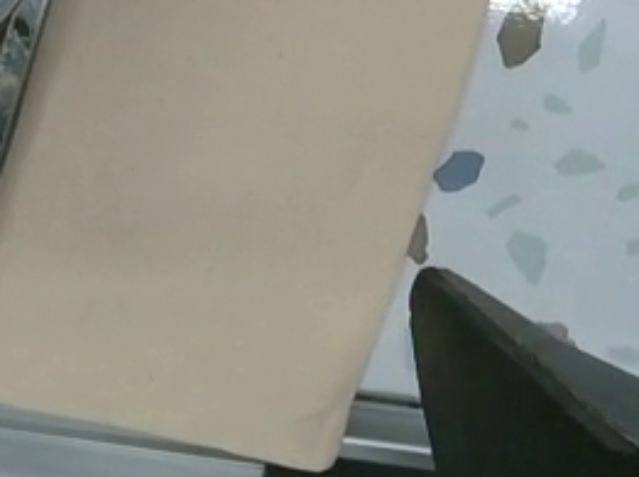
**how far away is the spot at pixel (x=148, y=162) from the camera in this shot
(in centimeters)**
28.7

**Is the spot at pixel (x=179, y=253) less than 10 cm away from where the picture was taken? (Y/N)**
N

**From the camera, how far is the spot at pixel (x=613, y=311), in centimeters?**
32.3

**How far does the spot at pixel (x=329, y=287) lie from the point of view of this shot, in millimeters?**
312

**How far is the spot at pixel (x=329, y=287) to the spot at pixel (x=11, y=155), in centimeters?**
10.8

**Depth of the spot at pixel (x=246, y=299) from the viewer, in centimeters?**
31.3

